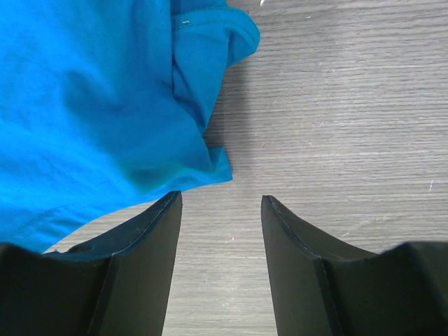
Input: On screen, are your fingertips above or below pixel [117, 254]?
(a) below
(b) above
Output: (b) above
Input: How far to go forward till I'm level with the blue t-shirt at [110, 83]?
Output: 2.7 centimeters
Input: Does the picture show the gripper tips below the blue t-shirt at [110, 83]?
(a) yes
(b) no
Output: (a) yes
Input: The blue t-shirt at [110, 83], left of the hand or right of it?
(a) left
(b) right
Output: (a) left
